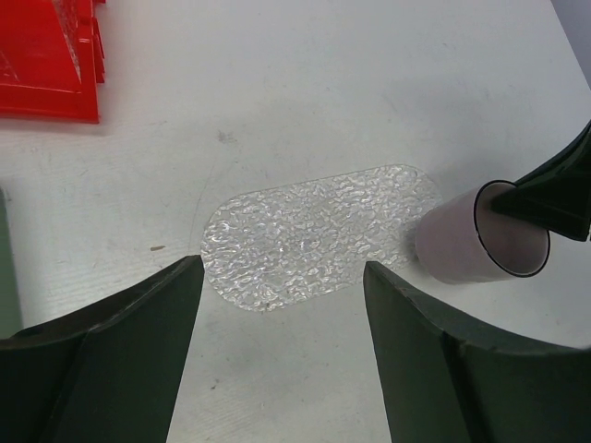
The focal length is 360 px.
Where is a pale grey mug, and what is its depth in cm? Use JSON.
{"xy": [468, 244], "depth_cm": 30.9}
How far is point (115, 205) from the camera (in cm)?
32.2
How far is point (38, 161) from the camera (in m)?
0.310
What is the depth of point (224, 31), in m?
0.397
